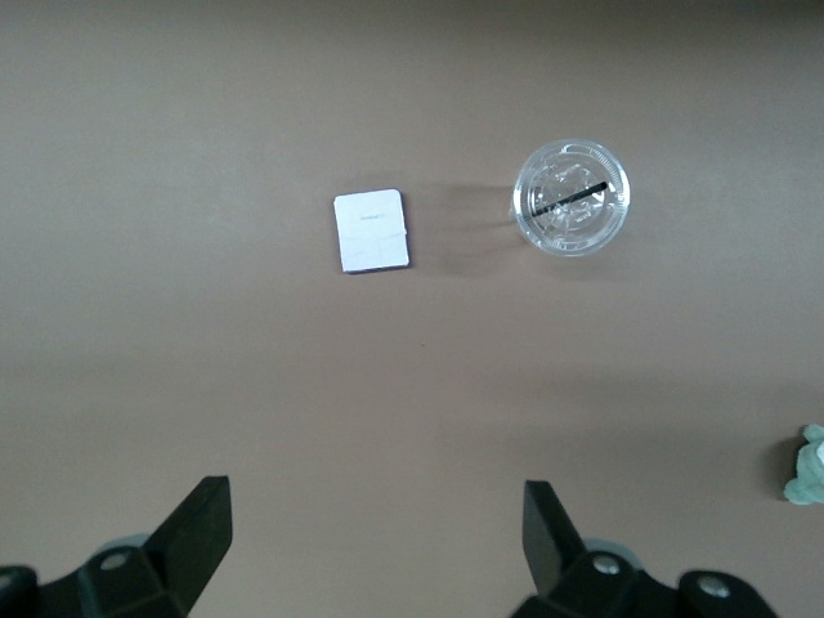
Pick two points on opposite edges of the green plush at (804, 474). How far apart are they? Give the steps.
Real size: about 8.3 cm
Edges: (804, 430), (804, 504)
Size in pixels = 504 - 430 = 74 px
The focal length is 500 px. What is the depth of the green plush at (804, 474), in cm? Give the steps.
Depth = focal length * real size / size in pixels = 500 * 8.3 / 74 = 56.1 cm
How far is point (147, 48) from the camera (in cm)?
55.6
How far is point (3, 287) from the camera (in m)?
0.587
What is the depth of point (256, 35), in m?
0.552
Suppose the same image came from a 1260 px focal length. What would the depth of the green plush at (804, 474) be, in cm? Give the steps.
Depth = focal length * real size / size in pixels = 1260 * 8.3 / 74 = 141.3 cm
